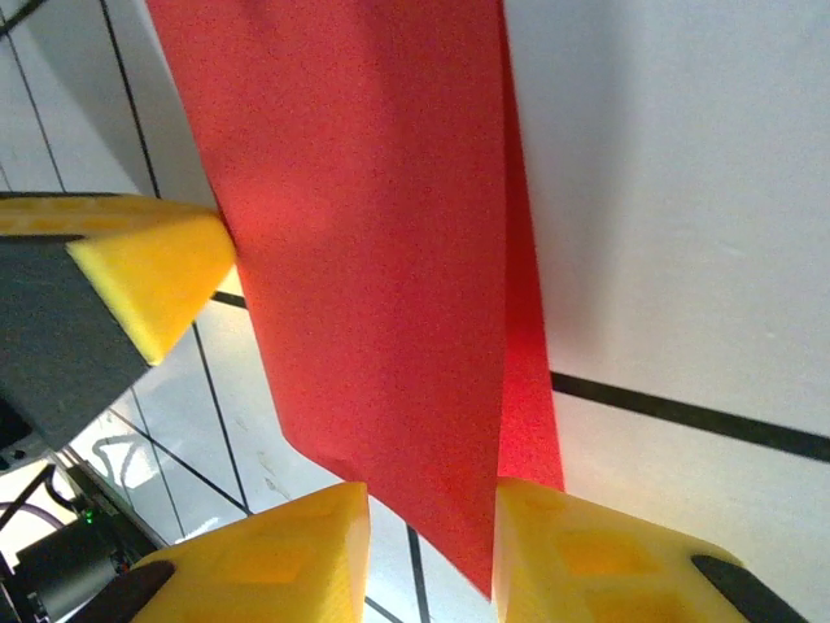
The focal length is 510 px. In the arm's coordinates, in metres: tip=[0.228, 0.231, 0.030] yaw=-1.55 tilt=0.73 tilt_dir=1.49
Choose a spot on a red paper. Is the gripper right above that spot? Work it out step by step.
Red paper: at (346, 120)
Where the gripper would land: (473, 466)
Gap right in the picture ≈ -0.033 m
Gap up in the picture ≈ 0.065 m
Picture right, in the arm's axes = (cos(yaw), sin(yaw)) = (cos(-1.55), sin(-1.55)) = (0.021, -1.000)
Picture up, in the arm's axes = (-sin(yaw), cos(yaw)) = (1.000, 0.021)
Move = gap right · picture right + gap up · picture up = -0.033 · (0.021, -1.000) + 0.065 · (1.000, 0.021) = (0.064, 0.034) m
Goal = tip + move = (0.228, 0.231) + (0.064, 0.034) = (0.292, 0.265) m
Length of the move = √(0.064² + 0.034²) = 0.072 m
Lined up (within 0.02 m)? 0.072 ≥ 0.02, so no
